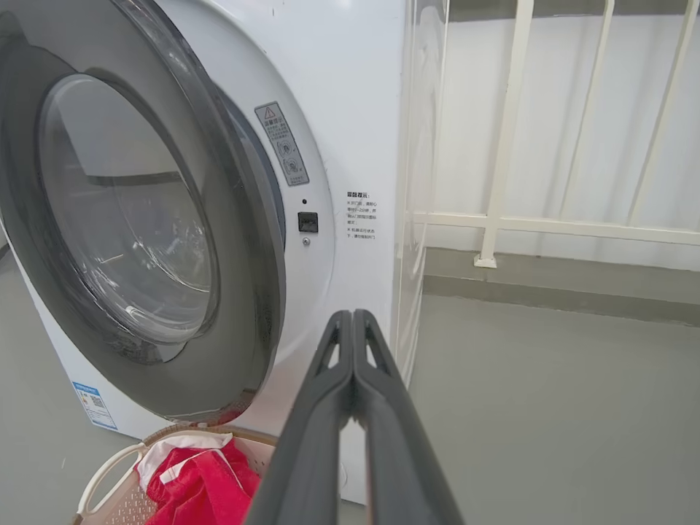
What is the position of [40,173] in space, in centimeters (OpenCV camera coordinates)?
(-39.9, -11.6, 44.5)

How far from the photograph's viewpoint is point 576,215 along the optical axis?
1209 mm

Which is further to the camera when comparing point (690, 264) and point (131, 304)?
point (690, 264)

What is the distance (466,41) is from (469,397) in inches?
40.77

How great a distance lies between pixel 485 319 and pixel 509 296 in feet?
0.446

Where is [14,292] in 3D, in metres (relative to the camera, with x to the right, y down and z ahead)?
(-1.352, 0.116, 1.352)

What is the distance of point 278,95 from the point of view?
0.353m

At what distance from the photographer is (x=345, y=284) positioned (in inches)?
15.21

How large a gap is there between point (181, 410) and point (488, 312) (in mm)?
959

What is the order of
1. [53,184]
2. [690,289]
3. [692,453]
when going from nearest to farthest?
[53,184] → [692,453] → [690,289]

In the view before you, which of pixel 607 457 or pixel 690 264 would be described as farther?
pixel 690 264

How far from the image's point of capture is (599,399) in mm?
764

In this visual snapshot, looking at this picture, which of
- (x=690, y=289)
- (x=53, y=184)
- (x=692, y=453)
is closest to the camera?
(x=53, y=184)

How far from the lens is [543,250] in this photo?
131.8cm

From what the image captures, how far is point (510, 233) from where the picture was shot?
1332 mm

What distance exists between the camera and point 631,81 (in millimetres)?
1056

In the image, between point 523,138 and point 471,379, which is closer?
point 471,379

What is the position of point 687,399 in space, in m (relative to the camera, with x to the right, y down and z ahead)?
(0.748, 0.301, 0.755)

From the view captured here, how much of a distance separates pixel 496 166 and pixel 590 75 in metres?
0.358

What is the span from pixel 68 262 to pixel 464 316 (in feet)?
3.286

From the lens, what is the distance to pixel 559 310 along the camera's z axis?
3.676 feet

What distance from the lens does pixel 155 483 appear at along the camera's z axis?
1.481 ft

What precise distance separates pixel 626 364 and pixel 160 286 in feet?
3.481
